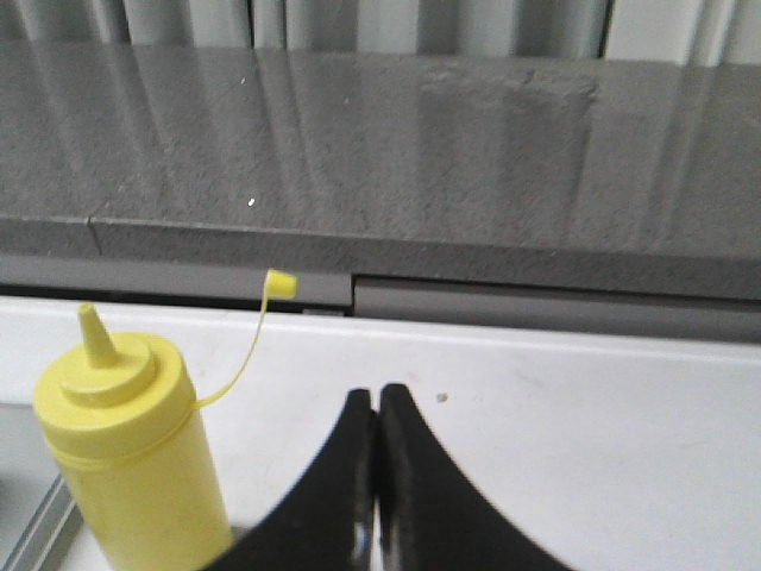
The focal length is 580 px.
**Looking at the gripper, is the yellow squeeze bottle off to its left or its right?**
left

**From the fingertips, how far forward (along the gripper axis) is the yellow squeeze bottle?**
10.2 cm

